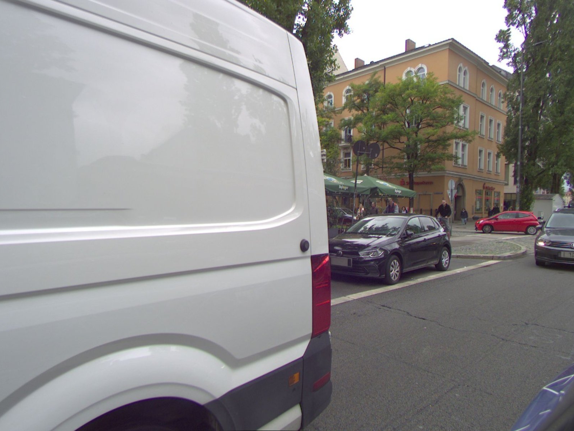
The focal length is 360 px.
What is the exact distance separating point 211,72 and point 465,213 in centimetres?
3616

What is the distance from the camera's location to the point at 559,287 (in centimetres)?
736

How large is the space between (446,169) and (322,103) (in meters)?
36.2

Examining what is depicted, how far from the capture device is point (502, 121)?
45060 millimetres

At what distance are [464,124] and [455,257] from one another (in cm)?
3022

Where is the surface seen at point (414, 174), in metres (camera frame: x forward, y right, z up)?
(37.26, 13.06, 4.06)

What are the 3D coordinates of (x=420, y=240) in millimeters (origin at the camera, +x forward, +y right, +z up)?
(8303, 3044, -551)

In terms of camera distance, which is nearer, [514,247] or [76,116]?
[76,116]

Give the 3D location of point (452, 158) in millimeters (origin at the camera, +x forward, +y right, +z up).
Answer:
(32917, 14875, 4966)

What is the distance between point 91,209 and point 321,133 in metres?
1.41

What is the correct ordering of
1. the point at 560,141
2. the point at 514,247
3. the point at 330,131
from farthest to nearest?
the point at 560,141 > the point at 514,247 > the point at 330,131

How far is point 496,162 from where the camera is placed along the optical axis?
145ft

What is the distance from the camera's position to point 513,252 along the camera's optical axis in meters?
12.1

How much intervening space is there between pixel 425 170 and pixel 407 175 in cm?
217

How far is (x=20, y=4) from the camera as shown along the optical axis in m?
0.99

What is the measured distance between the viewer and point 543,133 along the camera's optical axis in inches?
1185

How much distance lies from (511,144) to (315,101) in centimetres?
3647

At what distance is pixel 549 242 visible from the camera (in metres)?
10.1

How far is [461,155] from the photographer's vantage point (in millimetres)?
31843

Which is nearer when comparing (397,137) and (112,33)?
(112,33)

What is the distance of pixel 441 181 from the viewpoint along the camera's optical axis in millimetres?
35313

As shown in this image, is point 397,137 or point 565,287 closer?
point 565,287

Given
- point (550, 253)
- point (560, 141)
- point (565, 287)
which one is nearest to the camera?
point (565, 287)
